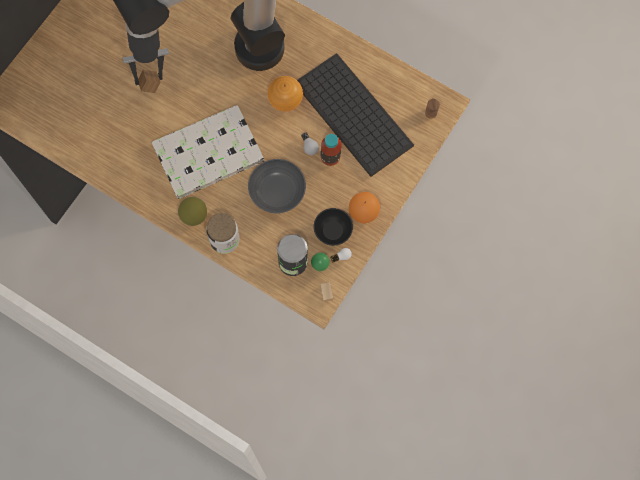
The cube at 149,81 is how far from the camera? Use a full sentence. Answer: The camera is separated from the cube at 149,81 by 7.6 ft.
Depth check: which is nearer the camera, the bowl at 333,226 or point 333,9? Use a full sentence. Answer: Comparing how far the bowl at 333,226 and point 333,9 are from the camera, the nearer is the bowl at 333,226.
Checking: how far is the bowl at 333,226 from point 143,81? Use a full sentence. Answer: The actual distance between the bowl at 333,226 and point 143,81 is close to 1.8 ft.
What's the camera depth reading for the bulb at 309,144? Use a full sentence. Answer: The bulb at 309,144 sits 7.8 ft from the camera.
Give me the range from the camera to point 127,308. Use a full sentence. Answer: Point 127,308 is at a depth of 10.5 ft.
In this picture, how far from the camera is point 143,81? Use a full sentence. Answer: The camera is separated from point 143,81 by 7.7 ft.
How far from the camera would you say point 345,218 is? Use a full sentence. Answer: Measured from the camera, point 345,218 is 7.7 ft away.
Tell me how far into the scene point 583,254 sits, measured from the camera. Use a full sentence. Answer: In camera coordinates, point 583,254 has a depth of 10.7 ft.
